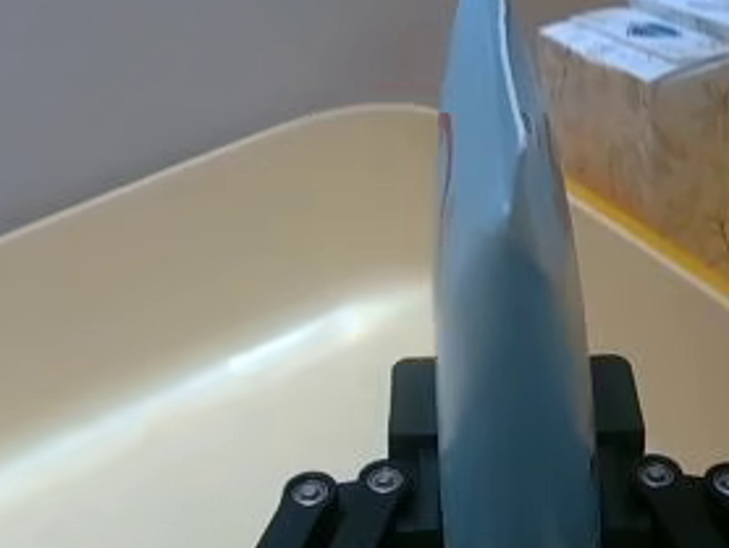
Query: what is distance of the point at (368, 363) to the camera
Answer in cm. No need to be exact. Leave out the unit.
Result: 37
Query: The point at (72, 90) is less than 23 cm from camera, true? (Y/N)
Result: N
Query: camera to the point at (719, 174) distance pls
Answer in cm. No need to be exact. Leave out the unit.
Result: 29
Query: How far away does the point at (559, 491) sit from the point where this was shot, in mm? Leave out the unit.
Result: 144
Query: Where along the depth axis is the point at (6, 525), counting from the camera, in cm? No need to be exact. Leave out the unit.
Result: 36
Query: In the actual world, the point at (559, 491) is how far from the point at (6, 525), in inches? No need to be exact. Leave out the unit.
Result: 10
